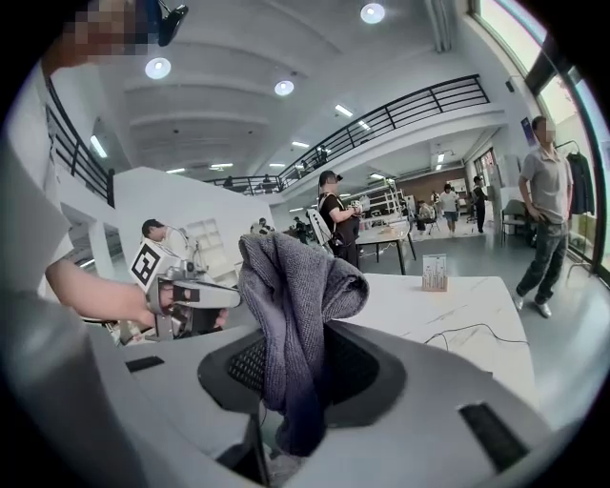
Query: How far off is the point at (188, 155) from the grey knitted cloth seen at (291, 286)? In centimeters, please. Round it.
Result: 677cm
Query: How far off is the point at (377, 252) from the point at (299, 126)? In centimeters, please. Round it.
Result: 467cm
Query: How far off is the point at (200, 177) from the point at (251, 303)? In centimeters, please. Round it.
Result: 685cm
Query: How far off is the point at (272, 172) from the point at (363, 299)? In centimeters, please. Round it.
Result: 677cm
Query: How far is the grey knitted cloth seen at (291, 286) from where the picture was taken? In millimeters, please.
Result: 92mm
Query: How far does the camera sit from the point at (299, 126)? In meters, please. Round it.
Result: 3.99m
